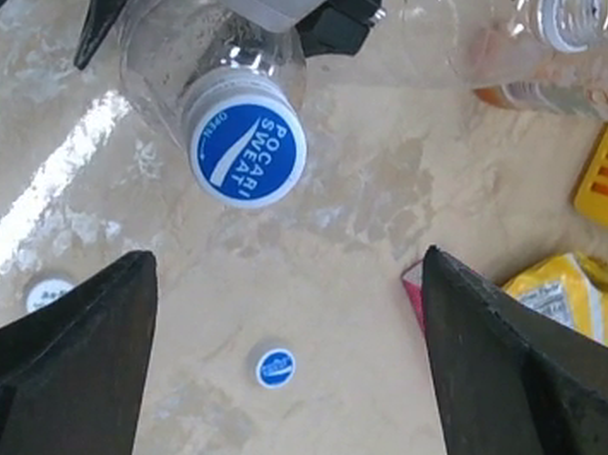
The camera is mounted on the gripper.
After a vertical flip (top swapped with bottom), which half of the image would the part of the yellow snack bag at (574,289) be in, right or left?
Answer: Right.
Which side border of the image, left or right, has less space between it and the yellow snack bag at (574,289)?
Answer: Right.
